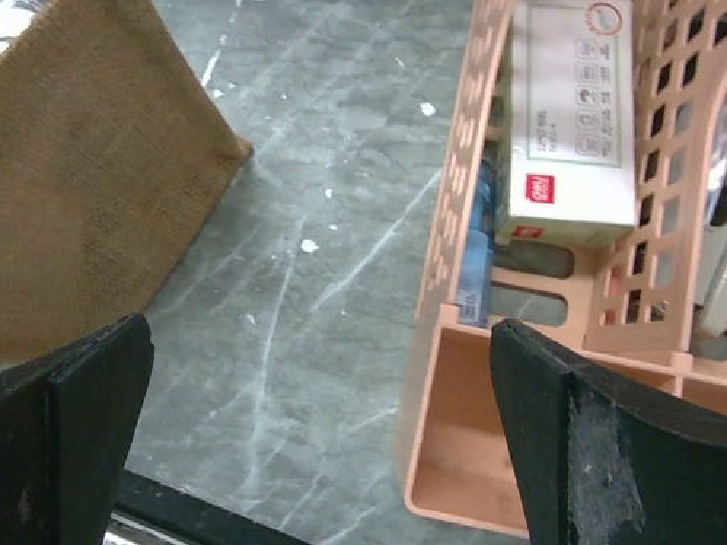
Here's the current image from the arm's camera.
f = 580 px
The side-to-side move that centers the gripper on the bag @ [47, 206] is 9.7 centimetres left.
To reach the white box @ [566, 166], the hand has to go right.
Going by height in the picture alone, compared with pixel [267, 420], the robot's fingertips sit higher.
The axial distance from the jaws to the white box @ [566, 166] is 10.7 centimetres.
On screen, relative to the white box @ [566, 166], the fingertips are lower.
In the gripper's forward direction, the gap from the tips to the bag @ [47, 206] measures 5.5 centimetres.
